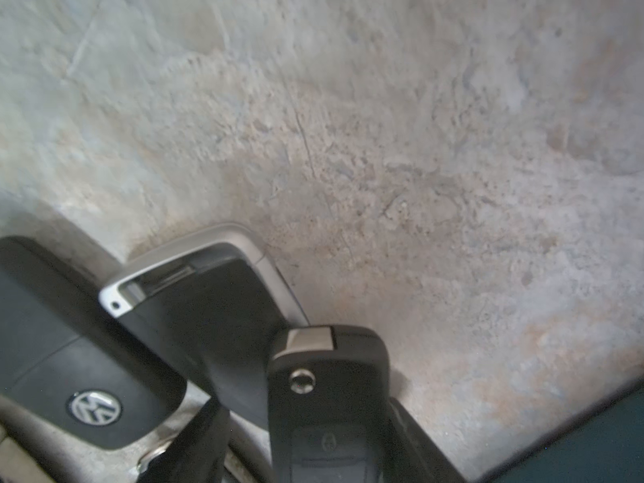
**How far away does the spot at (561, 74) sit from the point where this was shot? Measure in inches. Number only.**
3.2

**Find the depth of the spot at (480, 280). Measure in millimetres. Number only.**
101

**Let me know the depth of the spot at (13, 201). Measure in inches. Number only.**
2.5

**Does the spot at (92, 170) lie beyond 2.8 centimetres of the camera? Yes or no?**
yes

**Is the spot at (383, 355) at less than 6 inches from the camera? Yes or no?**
yes

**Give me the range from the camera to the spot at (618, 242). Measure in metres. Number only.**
0.108

